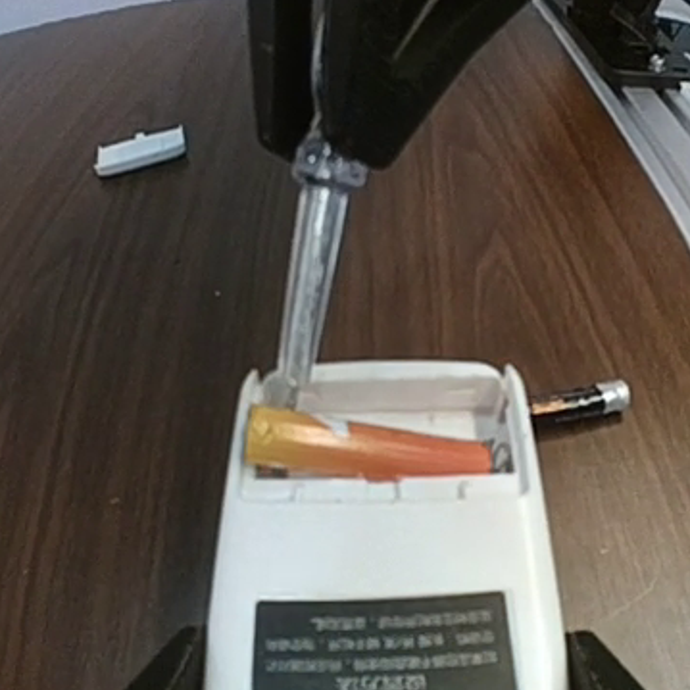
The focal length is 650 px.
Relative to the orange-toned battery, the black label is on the right in the image.
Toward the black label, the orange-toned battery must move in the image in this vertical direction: down.
